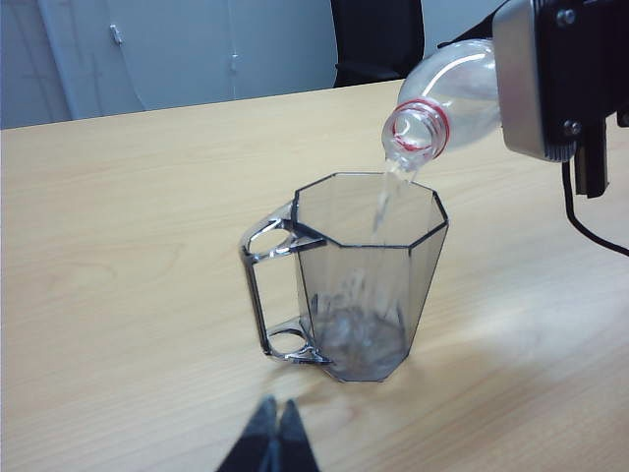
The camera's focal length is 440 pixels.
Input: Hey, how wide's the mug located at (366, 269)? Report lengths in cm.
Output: 10.0 cm
